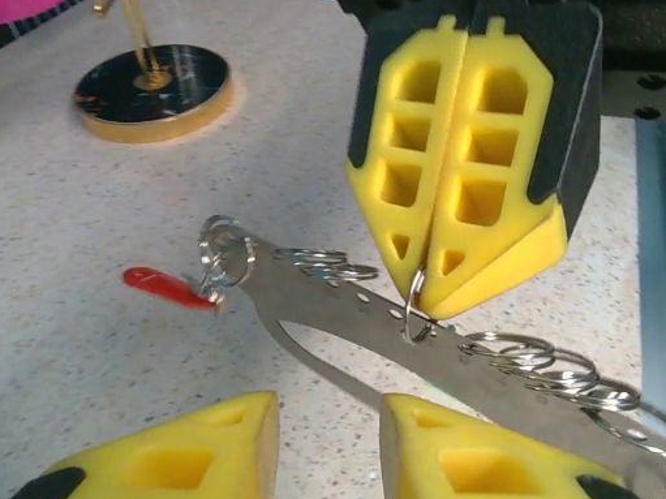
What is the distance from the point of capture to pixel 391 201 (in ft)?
0.415

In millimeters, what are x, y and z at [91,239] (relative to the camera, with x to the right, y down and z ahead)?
(-183, -8, 379)

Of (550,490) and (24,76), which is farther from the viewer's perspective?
(24,76)

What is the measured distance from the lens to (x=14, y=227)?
1.278 ft

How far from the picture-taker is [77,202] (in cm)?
40.7

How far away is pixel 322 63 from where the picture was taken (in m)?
0.552

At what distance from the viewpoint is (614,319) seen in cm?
32.2

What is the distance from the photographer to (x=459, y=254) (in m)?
0.115

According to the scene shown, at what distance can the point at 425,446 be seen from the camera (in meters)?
0.072

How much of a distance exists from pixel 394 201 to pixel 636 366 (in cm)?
25.0

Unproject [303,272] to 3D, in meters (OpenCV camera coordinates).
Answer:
(-0.009, 0.007, 0.144)

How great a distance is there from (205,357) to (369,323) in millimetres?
201

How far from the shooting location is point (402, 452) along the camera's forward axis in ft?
0.240

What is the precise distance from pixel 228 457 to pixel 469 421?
0.120 feet

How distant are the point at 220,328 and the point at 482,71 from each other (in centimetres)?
25.5

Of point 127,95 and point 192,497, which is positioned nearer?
point 192,497

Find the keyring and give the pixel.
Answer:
[342, 272]

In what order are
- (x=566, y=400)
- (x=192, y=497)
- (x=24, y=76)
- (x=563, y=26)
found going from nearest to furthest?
(x=192, y=497), (x=563, y=26), (x=566, y=400), (x=24, y=76)
